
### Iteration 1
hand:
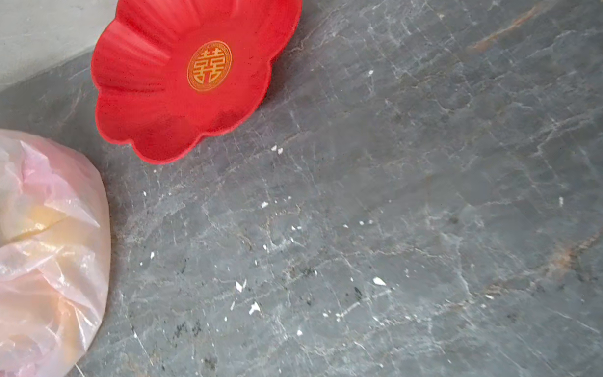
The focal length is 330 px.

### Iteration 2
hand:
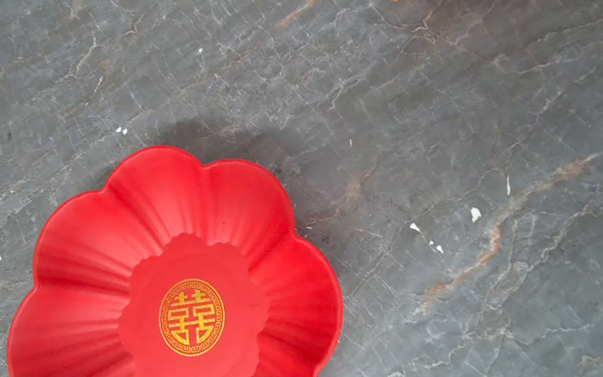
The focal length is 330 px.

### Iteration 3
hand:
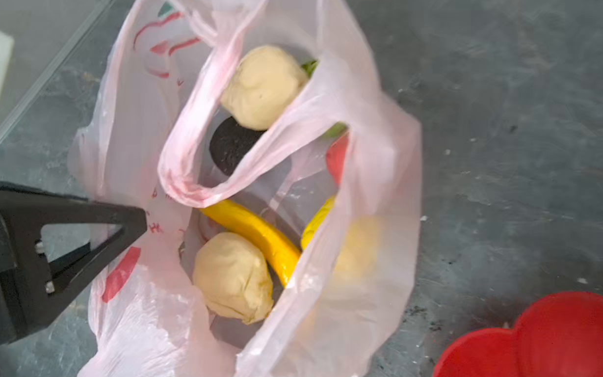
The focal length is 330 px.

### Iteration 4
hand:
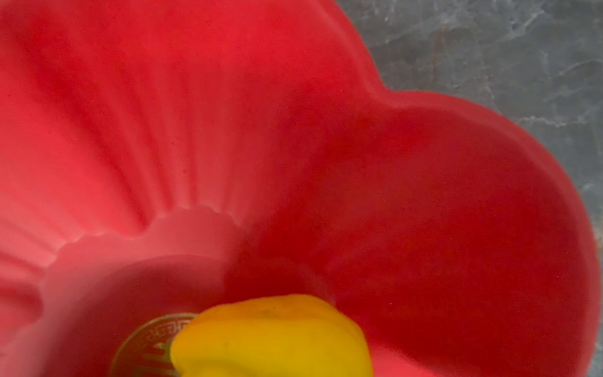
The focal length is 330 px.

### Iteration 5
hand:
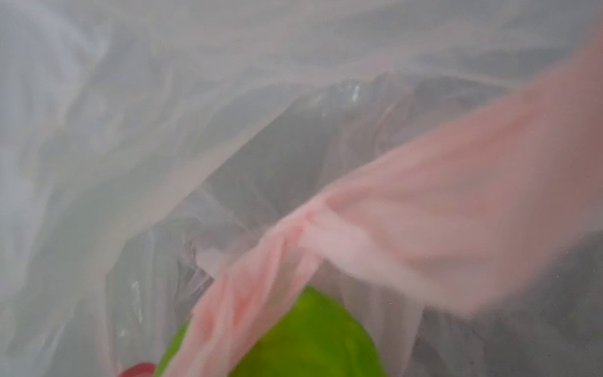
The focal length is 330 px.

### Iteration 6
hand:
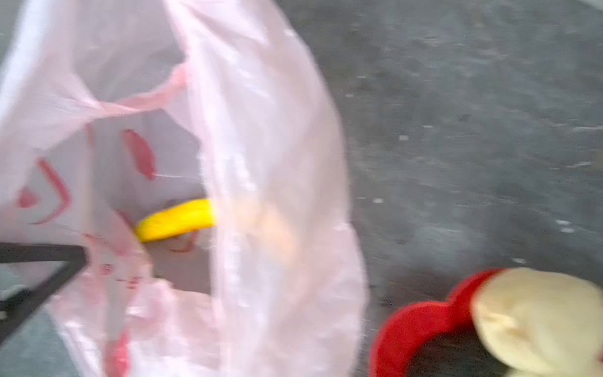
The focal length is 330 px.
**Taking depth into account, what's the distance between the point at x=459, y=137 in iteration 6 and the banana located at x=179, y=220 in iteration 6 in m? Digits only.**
0.297

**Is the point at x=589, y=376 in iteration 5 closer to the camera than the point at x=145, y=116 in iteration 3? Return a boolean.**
True

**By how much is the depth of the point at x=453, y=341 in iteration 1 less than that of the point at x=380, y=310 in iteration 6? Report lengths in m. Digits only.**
0.080

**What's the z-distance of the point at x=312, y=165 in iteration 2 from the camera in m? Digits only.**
0.297

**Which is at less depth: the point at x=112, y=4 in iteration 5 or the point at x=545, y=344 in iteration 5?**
point at x=545, y=344 in iteration 5

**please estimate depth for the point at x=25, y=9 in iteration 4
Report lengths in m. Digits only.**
0.068

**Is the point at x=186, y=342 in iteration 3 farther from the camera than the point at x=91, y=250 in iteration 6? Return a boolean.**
False

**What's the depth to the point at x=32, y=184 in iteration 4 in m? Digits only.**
0.096

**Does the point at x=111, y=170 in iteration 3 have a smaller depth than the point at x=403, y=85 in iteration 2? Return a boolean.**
True

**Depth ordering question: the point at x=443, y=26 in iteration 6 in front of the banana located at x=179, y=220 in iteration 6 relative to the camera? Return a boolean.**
False

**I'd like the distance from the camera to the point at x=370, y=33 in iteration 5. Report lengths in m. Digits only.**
0.133

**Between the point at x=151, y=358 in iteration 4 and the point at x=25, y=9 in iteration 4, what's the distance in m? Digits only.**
0.109

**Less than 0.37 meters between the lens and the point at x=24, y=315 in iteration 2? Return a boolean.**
True

